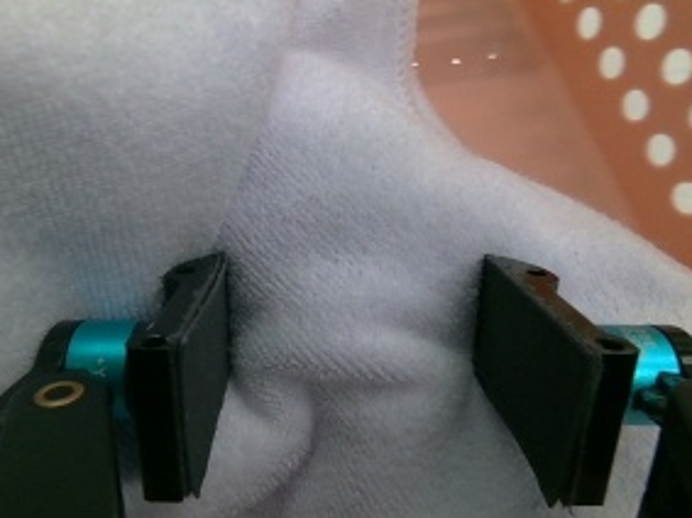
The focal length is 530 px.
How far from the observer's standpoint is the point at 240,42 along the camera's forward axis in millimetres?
92

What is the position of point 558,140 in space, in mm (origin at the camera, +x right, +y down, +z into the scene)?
(74, -42, 193)

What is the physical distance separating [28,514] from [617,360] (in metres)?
0.07

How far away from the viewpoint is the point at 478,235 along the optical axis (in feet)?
0.34

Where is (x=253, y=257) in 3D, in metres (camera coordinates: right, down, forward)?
(-0.017, 0.000, 0.097)

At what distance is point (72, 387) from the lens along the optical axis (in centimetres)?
6.7

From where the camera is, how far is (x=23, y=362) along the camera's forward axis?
8.1 cm

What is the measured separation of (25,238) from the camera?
0.266 feet

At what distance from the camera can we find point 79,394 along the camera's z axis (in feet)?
0.22

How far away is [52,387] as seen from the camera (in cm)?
6.7

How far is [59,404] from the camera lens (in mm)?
64

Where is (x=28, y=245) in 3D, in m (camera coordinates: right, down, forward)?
(-0.051, -0.002, 0.082)

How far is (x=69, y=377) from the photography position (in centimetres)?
6.9

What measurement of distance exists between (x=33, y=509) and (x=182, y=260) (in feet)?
0.17
